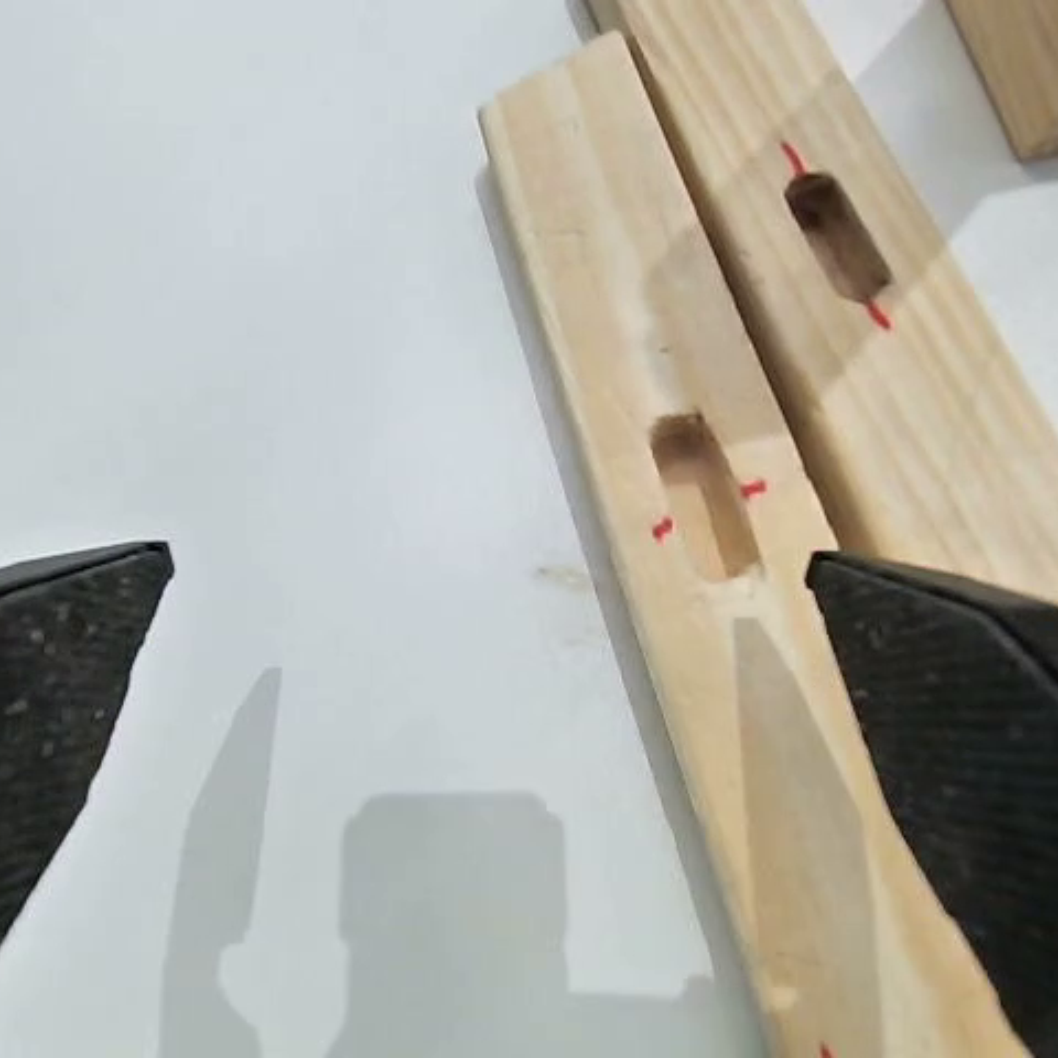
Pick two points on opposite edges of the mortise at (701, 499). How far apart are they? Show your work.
Physical span ~ 3.4 cm
Edge pixels: (676, 417), (725, 577)
Apparent span = sqrt((725 - 676)**2 + (577 - 417)**2) = 167 px
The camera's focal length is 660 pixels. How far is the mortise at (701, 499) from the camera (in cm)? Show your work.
Distance from the camera = focal length * physical span / apparent span = 660 * 3.4 / 167 = 13.4 cm
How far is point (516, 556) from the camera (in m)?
0.153
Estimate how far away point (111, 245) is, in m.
0.200
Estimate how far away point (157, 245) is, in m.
0.197
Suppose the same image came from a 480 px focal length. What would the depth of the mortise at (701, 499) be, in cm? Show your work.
Distance from the camera = focal length * physical span / apparent span = 480 * 3.4 / 167 = 9.8 cm
